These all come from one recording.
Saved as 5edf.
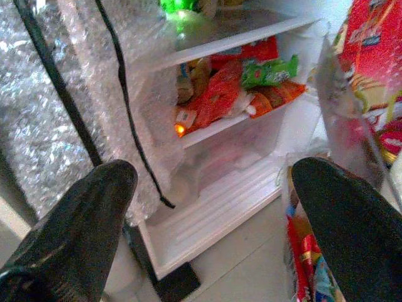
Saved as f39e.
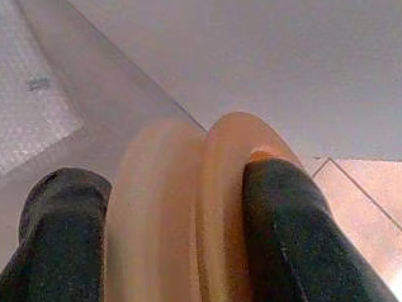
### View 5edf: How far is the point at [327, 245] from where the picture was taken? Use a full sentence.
The distance from the camera to the point at [327, 245] is 8 centimetres.

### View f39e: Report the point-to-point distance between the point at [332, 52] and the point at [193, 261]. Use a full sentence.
The point at [332, 52] and the point at [193, 261] sit about 22 centimetres from each other.

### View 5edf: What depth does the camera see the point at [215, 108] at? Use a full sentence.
The point at [215, 108] sits 62 centimetres from the camera.

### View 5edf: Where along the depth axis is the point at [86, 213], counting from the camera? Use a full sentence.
The point at [86, 213] lies at roughly 7 centimetres from the camera.

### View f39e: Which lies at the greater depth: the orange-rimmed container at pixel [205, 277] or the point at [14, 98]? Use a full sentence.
Between the orange-rimmed container at pixel [205, 277] and the point at [14, 98], the one lying at greater depth is the point at [14, 98].

